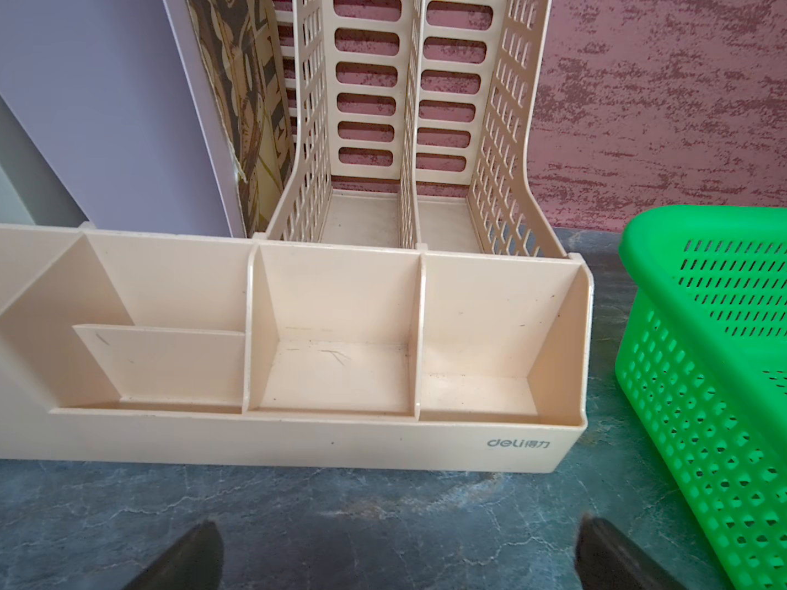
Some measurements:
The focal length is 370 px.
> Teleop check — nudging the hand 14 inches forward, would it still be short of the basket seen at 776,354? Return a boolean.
False
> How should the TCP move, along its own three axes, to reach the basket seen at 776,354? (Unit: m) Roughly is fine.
It's 0.29 meters right, 0.06 meters down and 0.18 meters forward in the gripper's frame.
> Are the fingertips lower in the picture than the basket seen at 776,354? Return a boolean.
True.
